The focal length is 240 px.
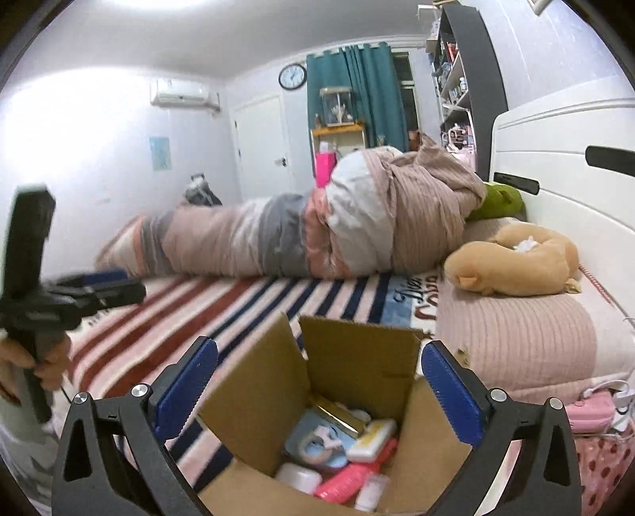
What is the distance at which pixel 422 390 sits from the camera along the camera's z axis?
203mm

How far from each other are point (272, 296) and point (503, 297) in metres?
0.574

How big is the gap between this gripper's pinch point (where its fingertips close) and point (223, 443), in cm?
14.1

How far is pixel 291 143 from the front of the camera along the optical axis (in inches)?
117.49

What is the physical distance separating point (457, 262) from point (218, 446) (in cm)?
52.8

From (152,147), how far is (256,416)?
299.5 cm

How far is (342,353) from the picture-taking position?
0.255 metres

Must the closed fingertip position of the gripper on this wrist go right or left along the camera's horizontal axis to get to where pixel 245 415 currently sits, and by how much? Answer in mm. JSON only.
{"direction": "left", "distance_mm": 67}

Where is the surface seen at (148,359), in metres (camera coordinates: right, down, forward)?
(-0.387, 0.202, 0.439)

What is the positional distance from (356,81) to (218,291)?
2903 mm

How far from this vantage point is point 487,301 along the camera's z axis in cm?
36.3

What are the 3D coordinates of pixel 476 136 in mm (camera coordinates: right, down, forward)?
(921, -775, 1029)

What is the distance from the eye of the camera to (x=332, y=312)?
57.5 cm

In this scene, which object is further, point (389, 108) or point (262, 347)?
point (389, 108)

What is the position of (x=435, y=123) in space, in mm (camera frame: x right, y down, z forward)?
(1406, -1743, 2249)

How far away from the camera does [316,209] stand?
67.5 centimetres

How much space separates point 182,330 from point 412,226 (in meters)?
0.641

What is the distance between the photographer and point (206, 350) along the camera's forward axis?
98 mm

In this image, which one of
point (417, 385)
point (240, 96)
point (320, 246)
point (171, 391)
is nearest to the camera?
point (171, 391)

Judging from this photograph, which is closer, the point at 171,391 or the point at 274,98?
the point at 171,391

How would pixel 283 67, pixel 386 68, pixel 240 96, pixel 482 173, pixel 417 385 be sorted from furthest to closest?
pixel 240 96
pixel 283 67
pixel 386 68
pixel 482 173
pixel 417 385

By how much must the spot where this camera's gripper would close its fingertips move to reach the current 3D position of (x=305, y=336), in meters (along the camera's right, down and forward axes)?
(-0.013, 0.036, 0.136)

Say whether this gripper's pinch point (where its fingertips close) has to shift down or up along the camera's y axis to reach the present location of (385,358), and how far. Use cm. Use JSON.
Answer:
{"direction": "down", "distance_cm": 5.3}

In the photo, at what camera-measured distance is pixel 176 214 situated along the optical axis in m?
0.811

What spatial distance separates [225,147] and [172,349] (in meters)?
3.478

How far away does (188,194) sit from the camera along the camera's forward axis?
2.340 m
